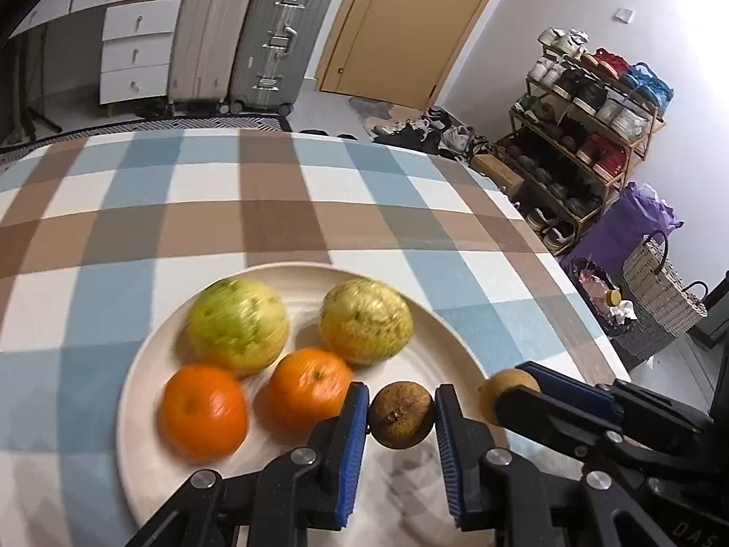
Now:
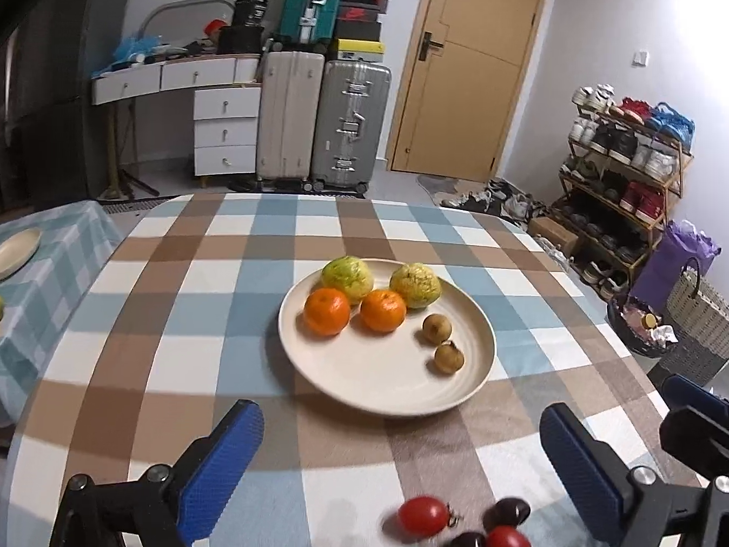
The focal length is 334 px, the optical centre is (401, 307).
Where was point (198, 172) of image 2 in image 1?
[103, 100]
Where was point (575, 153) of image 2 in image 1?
[531, 92]
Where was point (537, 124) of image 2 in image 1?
[489, 57]
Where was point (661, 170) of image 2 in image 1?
[630, 129]
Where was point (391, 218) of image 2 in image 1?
[319, 164]
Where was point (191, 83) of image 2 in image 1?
[104, 0]
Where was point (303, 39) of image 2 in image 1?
out of view
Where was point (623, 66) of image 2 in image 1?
[602, 17]
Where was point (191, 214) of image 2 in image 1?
[37, 180]
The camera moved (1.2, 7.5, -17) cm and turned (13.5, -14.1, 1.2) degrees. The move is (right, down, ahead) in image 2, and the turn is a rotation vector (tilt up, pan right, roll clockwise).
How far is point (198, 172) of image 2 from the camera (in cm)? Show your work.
Same point in image 1: (103, 100)
Lens distortion: too large to triangulate
Estimated depth: about 143.5 cm
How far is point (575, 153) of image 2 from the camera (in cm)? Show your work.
Same point in image 1: (531, 92)
Lens distortion: too large to triangulate
Estimated depth: about 165.6 cm
